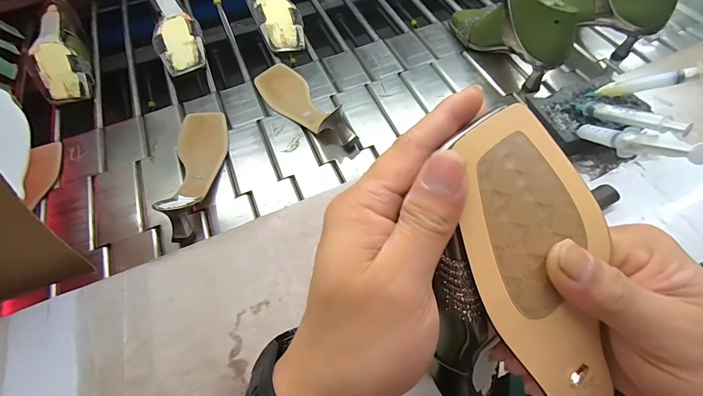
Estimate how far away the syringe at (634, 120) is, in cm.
36.7
